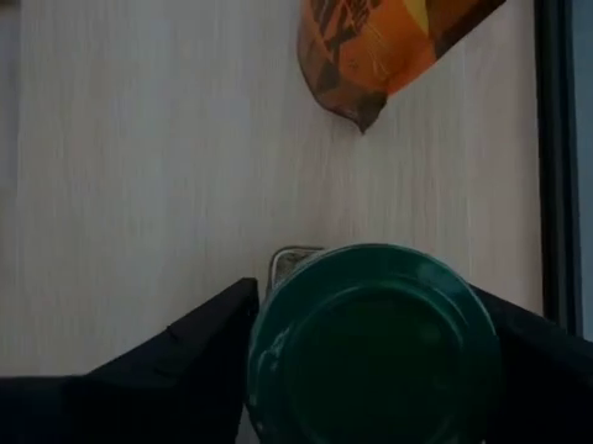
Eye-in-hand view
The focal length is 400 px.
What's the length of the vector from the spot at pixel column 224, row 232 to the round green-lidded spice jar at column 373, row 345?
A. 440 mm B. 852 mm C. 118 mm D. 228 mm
C
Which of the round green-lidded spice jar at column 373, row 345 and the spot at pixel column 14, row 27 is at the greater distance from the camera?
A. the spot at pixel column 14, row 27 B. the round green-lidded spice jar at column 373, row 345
A
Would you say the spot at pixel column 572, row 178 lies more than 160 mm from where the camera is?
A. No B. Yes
B
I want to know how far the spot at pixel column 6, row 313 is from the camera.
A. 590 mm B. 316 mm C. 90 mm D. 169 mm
B
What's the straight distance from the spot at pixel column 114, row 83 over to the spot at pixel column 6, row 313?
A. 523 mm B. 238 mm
B
